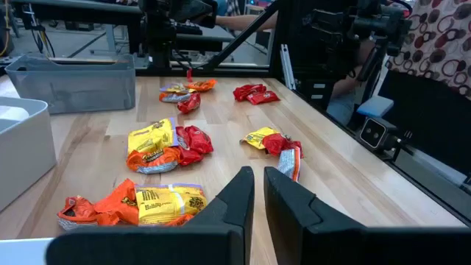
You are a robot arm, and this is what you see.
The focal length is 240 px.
Which lateral direction should the end effector move to line up with the white bin seen at (26,143)?
A) right B) left
B
Based on the image, should the gripper go left or right to approach the yellow pack seen at (152,138)?
A) left B) right
A
